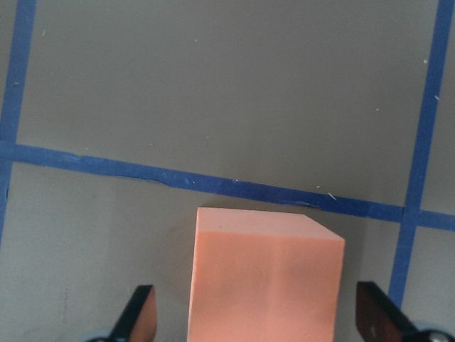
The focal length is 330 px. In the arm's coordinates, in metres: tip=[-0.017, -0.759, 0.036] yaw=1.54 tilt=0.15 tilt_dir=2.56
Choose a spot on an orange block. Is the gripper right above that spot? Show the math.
Orange block: at (267, 267)
Where the gripper would land: (253, 291)
Offset right in the image ≈ 0.002 m
Offset up in the image ≈ 0.019 m
Image right, in the arm's axes = (cos(yaw), sin(yaw)) = (cos(1.54), sin(1.54)) = (0.031, 1.000)
Image up, in the arm's axes = (-sin(yaw), cos(yaw)) = (-1.000, 0.031)
Move = offset right · image right + offset up · image up = 0.002 · (0.031, 1.000) + 0.019 · (-1.000, 0.031) = (-0.019, 0.003) m
Goal = tip + move = (-0.017, -0.759) + (-0.019, 0.003) = (-0.036, -0.756) m
Distance to move = √((-0.019)² + 0.003²) = 0.019 m
Lined up (within 0.02 m)? 0.019 < 0.02, so yes
